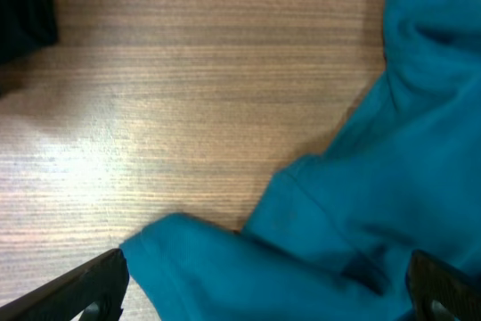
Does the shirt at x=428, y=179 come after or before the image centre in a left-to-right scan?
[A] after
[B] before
[A]
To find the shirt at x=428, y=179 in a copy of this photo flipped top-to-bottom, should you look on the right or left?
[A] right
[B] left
[A]
